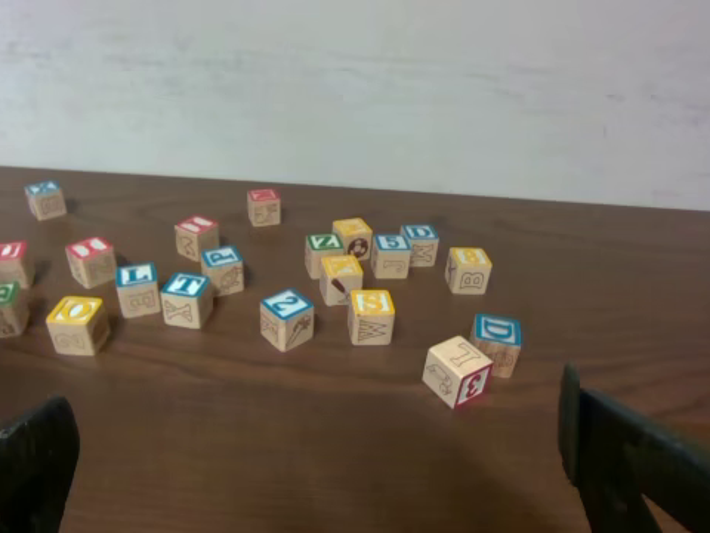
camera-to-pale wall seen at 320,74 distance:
54.7 centimetres
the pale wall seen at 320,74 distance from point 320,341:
33.2 centimetres
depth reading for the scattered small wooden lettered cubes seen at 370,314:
35.0 centimetres
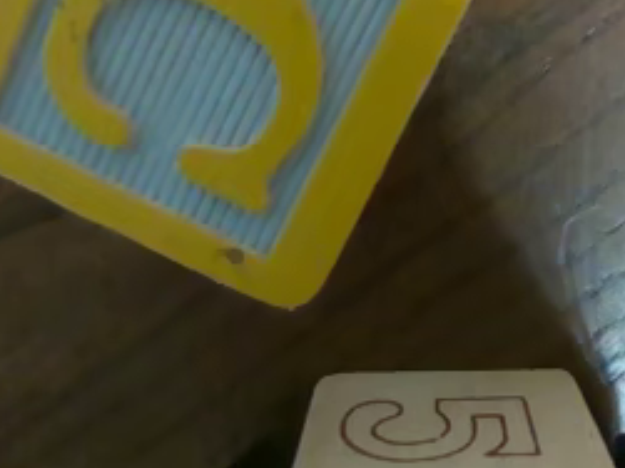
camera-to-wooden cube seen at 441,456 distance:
7.7 centimetres
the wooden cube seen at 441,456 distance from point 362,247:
2.5 centimetres
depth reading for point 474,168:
8.6 centimetres
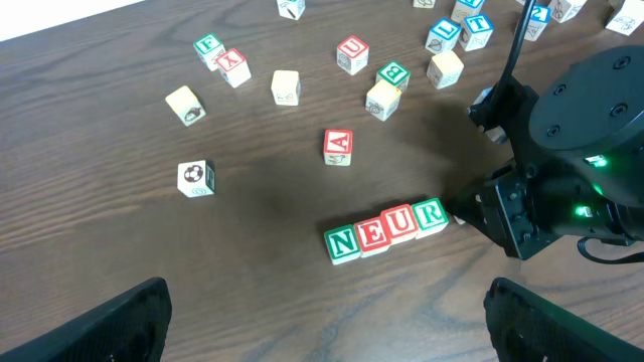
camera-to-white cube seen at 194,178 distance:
34.6 centimetres
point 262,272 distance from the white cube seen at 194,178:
12.2 centimetres
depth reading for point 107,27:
48.4 centimetres
